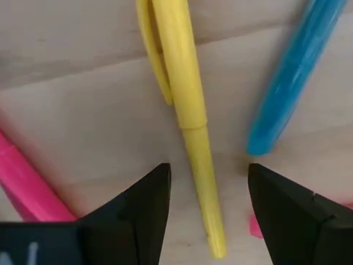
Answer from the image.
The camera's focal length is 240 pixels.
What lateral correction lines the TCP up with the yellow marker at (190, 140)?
1.0 centimetres left.
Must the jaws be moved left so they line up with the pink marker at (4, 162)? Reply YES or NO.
YES.
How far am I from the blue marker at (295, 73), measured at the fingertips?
5.5 centimetres.
